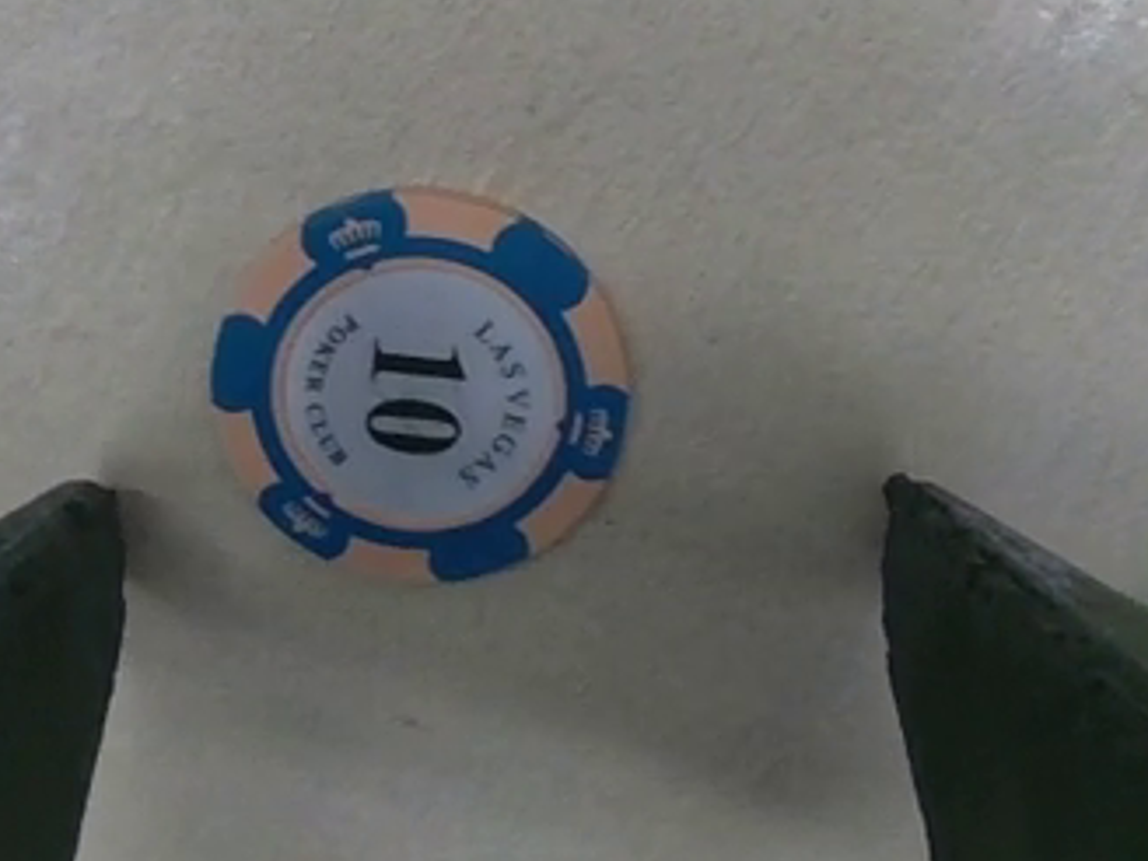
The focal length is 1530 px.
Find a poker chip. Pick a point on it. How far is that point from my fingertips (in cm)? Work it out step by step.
Where the fingertips would meet: pixel (502, 536), depth ≈ 14.8 cm
Poker chip: pixel (414, 341), depth ≈ 14.5 cm
Forward = object depth − fingertip depth = 14.5 − 14.8 = -0.3 cm
Right of the fingertips ≈ -0.8 cm
Down from the fingertips ≈ -1.9 cm
Straight-line distance = √(forward² + right² + down²) = √((-0.3)² + (-0.8)² + (-1.9)²) = 2.1 cm
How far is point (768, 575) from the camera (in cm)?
15.4
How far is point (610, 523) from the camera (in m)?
0.153
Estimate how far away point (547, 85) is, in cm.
14.0
